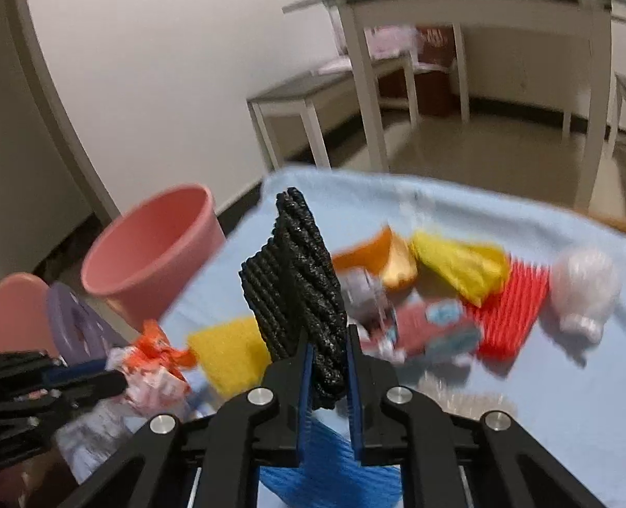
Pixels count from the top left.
The range from the camera to point (332, 157) is 158.8 cm.
The range from the camera to point (534, 330) is 19.2 cm.
The range from the camera to point (303, 21) is 122.1 cm.
